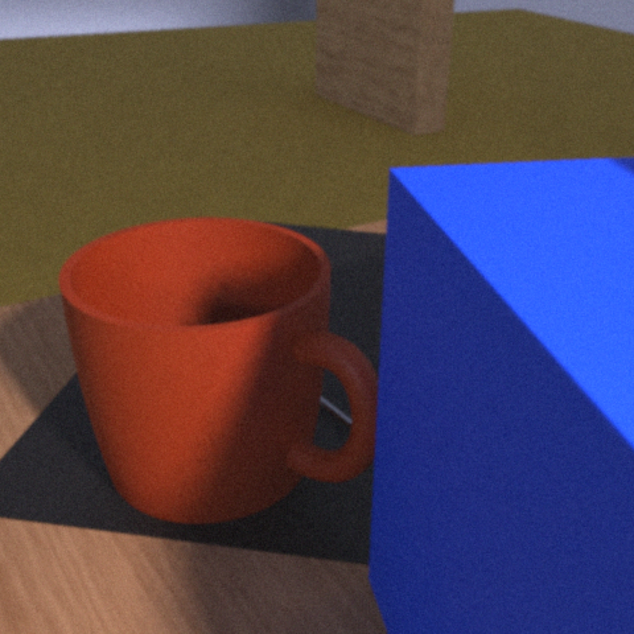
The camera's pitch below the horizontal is 29°.
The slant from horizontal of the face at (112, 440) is 83°.
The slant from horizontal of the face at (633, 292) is 0°.
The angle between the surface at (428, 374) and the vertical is 0°.
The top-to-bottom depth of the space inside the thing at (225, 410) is 2.6 inches.
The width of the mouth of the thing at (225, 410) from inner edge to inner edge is 2.9 inches.
